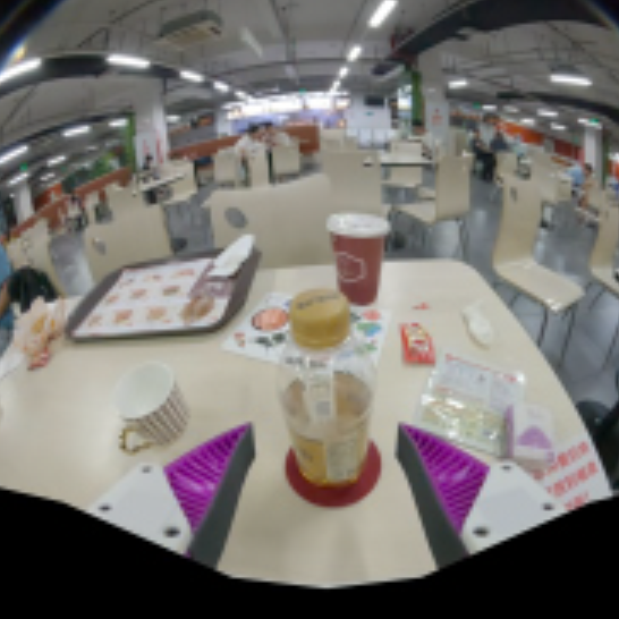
Q: Camera-to-tray range in cm? Leave out the unit. Not visible? Then just say n/a.
A: 54.3
Q: Where in the image do you see a red paper cup, and how far from the camera (in cm)? Not visible? Then just say n/a.
A: x=358, y=260, 40.3 cm
